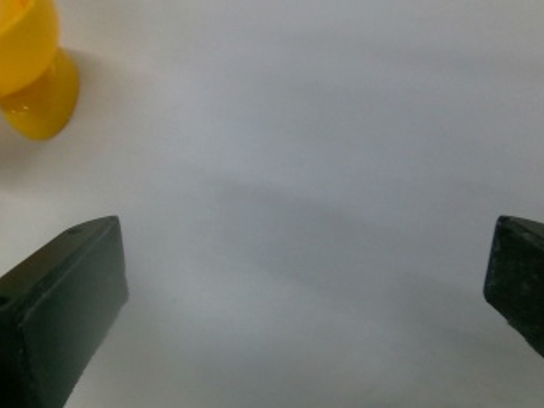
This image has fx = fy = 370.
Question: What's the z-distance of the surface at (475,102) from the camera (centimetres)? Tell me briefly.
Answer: The surface at (475,102) has a depth from the camera of 14.9cm.

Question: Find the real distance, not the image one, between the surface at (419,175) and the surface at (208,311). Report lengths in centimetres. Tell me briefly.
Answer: Going straight from the surface at (419,175) to the surface at (208,311) covers 9.4cm.

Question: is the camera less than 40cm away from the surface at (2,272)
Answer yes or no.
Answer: Yes.

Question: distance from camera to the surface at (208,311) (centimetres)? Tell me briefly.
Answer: From the lens, the surface at (208,311) is about 13.5cm away.

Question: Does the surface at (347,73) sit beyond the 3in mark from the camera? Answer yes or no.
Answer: Yes.

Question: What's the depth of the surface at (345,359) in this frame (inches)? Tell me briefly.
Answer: Along the camera's viewing axis, the surface at (345,359) is 4.9in out.

